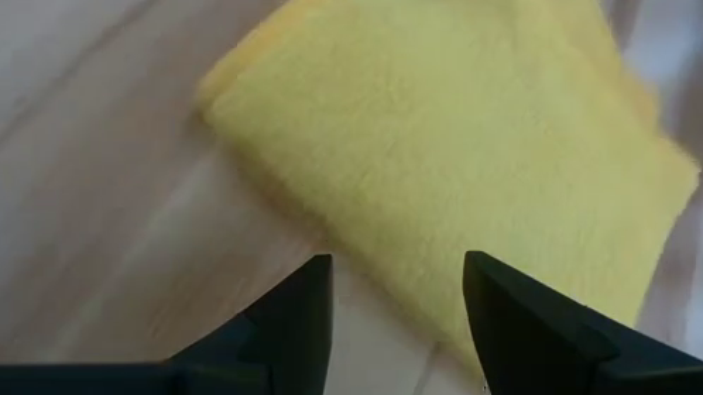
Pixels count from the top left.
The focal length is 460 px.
Depth-wise, which is further back, the spot at (650, 7) or the spot at (490, 153)?
The spot at (650, 7).

The spot at (254, 291) closer than the spot at (558, 215)? (yes/no)
Yes.

Find the real distance, not the image one, between the spot at (558, 215) and the spot at (394, 247). I need it in mm.
Roughly 72mm.

Is the spot at (394, 247) or is the spot at (514, 161) the farther one from the camera?
The spot at (514, 161).

Judge whether the spot at (459, 378) lies more than 62mm away from the camera. (yes/no)
Yes.

what's the real distance the spot at (650, 7) to the spot at (514, 161)
I need it in mm.
Roughly 181mm.

how far between the spot at (490, 153) and the spot at (254, 291)
I need it in mm.
Roughly 92mm.

